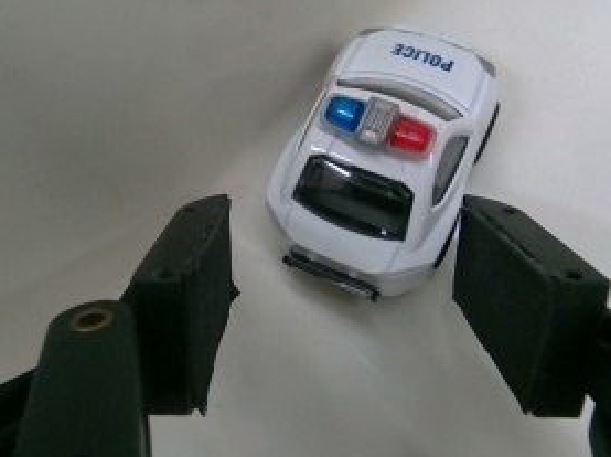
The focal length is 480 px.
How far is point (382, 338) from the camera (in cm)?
11.8
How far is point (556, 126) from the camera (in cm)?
12.3
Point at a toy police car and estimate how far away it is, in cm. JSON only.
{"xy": [387, 166], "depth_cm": 10.2}
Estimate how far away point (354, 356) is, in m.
0.12
